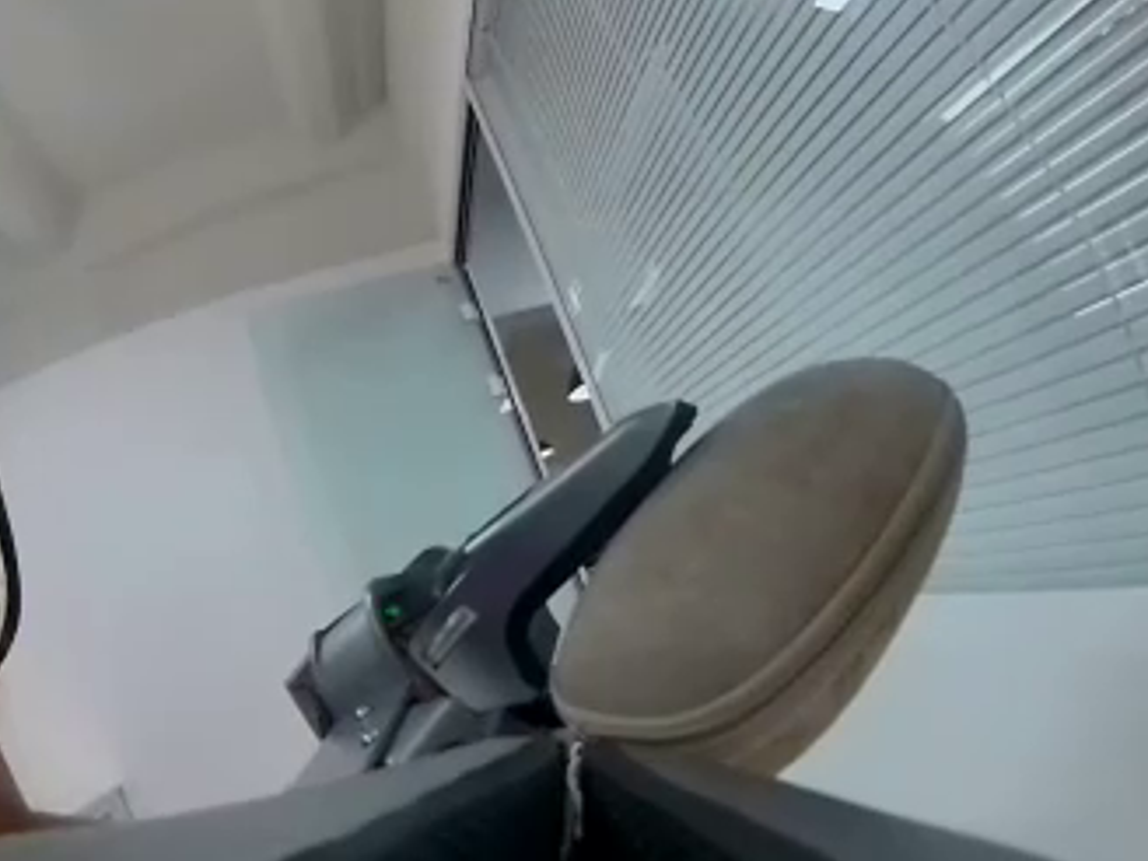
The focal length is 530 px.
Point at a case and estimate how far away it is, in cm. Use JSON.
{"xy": [768, 568], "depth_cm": 11.0}
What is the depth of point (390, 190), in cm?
230.9
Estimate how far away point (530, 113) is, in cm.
103.9
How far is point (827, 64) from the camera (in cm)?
41.6
